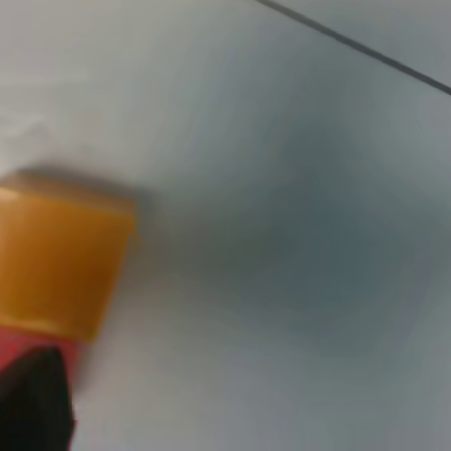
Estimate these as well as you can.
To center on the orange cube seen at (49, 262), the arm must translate left.
